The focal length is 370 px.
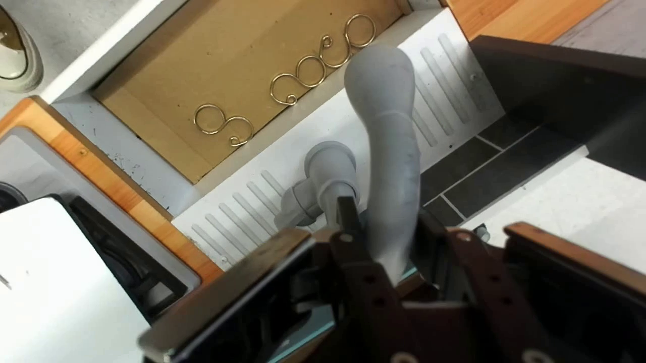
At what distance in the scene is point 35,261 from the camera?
0.323 meters

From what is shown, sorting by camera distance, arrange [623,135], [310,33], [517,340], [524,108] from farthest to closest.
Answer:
[310,33] > [524,108] > [623,135] > [517,340]

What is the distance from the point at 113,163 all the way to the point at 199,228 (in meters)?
0.108

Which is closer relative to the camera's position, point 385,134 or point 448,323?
point 448,323

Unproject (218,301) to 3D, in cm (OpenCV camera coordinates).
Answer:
(-2.7, 3.0, 9.4)

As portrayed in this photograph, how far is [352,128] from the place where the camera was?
1.136ft

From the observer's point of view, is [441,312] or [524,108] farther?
[524,108]

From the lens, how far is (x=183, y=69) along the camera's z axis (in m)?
0.428

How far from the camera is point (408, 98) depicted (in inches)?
6.89

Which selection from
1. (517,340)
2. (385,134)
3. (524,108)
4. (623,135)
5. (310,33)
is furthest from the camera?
(310,33)

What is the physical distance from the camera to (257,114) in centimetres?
45.9

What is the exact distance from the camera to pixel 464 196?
0.325m

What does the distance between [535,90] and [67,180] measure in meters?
0.415

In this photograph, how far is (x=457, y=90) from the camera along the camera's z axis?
36.5cm

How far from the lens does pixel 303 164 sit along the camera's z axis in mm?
358

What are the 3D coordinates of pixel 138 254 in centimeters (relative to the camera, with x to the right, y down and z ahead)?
(-17.8, 7.0, 35.6)

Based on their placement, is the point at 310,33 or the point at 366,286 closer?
the point at 366,286

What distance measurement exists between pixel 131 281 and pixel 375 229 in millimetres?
303

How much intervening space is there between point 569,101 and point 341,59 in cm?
25.7

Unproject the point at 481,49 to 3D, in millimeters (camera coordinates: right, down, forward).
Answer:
(143, -120, 335)

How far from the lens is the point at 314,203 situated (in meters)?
0.291

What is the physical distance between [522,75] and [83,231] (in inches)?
15.45

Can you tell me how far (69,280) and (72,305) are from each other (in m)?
0.028
